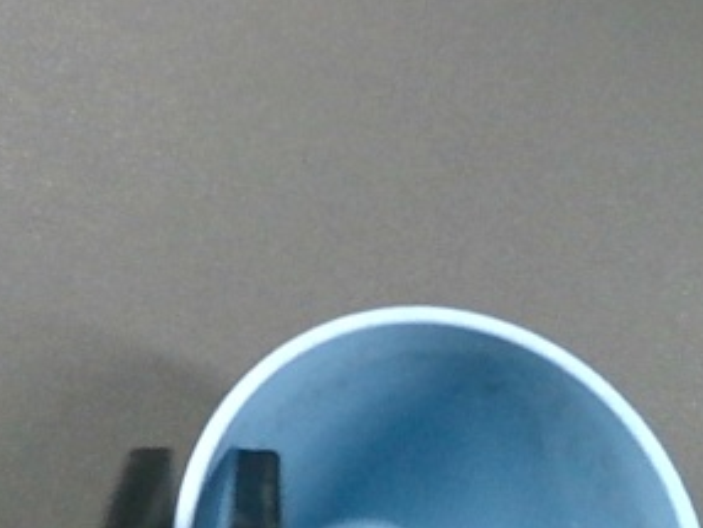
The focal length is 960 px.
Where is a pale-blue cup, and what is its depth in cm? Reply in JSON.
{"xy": [441, 435], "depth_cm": 19.3}
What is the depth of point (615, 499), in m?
0.160
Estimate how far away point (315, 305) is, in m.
0.254
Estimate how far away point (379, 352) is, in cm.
17.3
